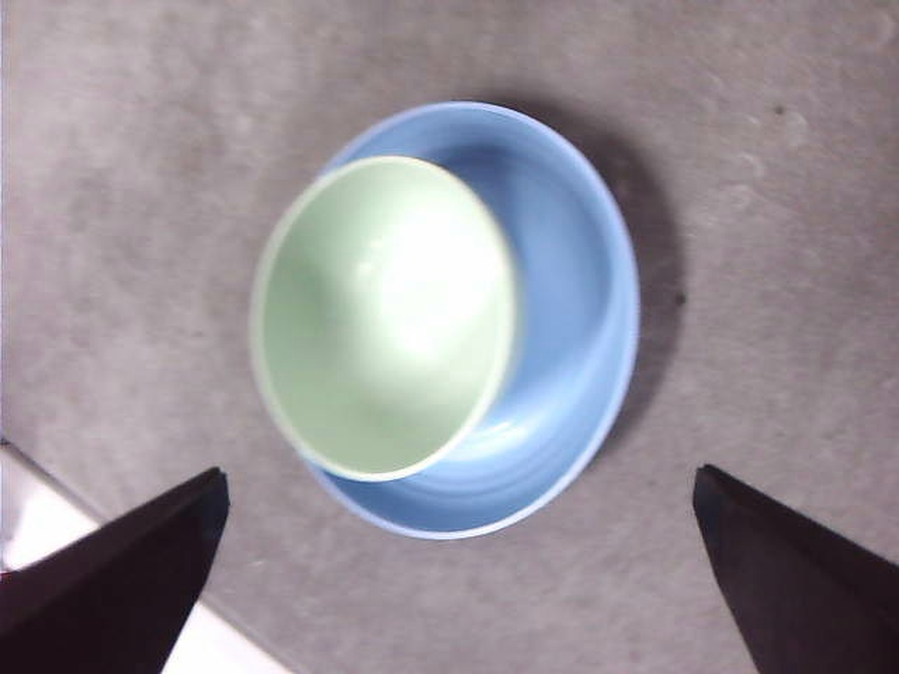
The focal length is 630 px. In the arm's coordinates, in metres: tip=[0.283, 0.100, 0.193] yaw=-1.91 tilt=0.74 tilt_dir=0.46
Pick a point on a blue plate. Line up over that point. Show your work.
Blue plate: pixel (551, 420)
Where the gripper would land: (678, 449)
Gap right in the picture: about -0.054 m
Gap up in the picture: about 0.011 m
Picture right, in the arm's axes = (cos(yaw), sin(yaw)) = (cos(-1.91), sin(-1.91)) = (-0.333, -0.943)
Picture up, in the arm's axes = (-sin(yaw), cos(yaw)) = (0.943, -0.333)
Move = gap right * picture right + gap up * picture up = -0.054 * (-0.333, -0.943) + 0.011 * (0.943, -0.333) = (0.028, 0.047) m
Goal = tip + move = (0.283, 0.100) + (0.028, 0.047) = (0.311, 0.147) m
Distance to move = sqrt(0.028^2 + 0.047^2) = 0.055 m
Lined up before moving (within 0.02 m)? 0.055 >= 0.02, so no
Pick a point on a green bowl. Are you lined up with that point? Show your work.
Green bowl: pixel (385, 309)
Where the gripper would land: (678, 449)
Gap right in the picture: about -0.143 m
Gap up in the picture: about 0.067 m
Picture right, in the arm's axes = (cos(yaw), sin(yaw)) = (cos(-1.91), sin(-1.91)) = (-0.333, -0.943)
Picture up, in the arm's axes = (-sin(yaw), cos(yaw)) = (0.943, -0.333)
Move = gap right * picture right + gap up * picture up = -0.143 * (-0.333, -0.943) + 0.067 * (0.943, -0.333) = (0.111, 0.113) m
Goal = tip + move = (0.283, 0.100) + (0.111, 0.113) = (0.394, 0.213) m
Distance to move = sqrt(0.111^2 + 0.113^2) = 0.158 m
Lined up (within 0.02 m)? 0.158 >= 0.02, so no
